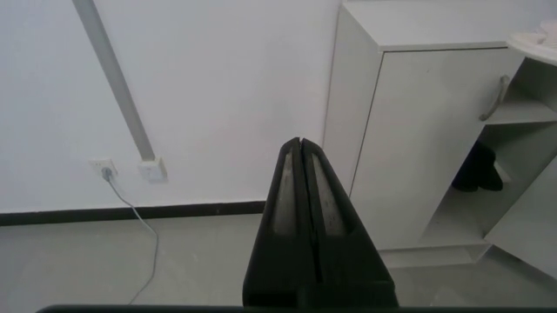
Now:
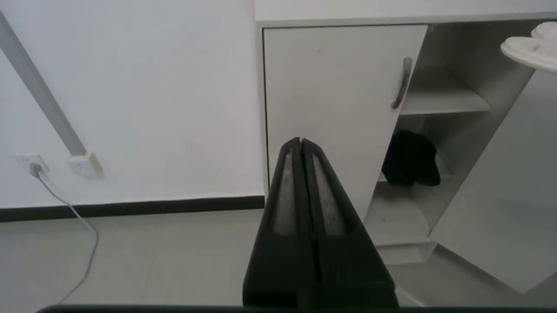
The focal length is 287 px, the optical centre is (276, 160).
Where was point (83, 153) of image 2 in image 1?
[153, 158]
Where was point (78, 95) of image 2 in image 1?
[159, 104]
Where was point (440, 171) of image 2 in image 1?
[502, 177]
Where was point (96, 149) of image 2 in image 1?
[164, 154]
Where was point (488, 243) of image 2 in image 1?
[550, 245]
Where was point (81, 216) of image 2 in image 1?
[141, 217]
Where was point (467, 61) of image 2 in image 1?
[532, 72]
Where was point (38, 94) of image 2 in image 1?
[124, 104]
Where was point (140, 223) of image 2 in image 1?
[196, 224]
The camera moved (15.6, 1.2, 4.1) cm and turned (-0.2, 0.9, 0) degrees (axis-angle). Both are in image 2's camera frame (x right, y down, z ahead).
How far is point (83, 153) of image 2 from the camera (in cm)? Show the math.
In image 1: (153, 158)
Lens distortion: small
Without the rotation = (153, 158) rotated by (0.2, -0.9, 0) degrees = (148, 157)
Shift in x = 148 - 83 = 65 px
Pixels from centre = 148 - 276 = -128 px
Depth = (focal length * move right - pixels from centre * move ahead) / shift = (287 * 15.6 - (-128) * 4.1) / 65 = (4477.2 - (-524.8)) / 65 = 5002 / 65 = 77.0 cm
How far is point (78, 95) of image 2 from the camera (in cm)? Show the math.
In image 1: (159, 104)
Lens distortion: small
Without the rotation = (159, 104) rotated by (0.2, -0.9, 0) degrees = (154, 103)
Shift in x = 154 - 78 = 76 px
Pixels from centre = 154 - 276 = -122 px
Depth = (focal length * move right - pixels from centre * move ahead) / shift = (287 * 15.6 - (-122) * 4.1) / 76 = (4477.2 - (-500.2)) / 76 = 4977.4 / 76 = 65.5 cm
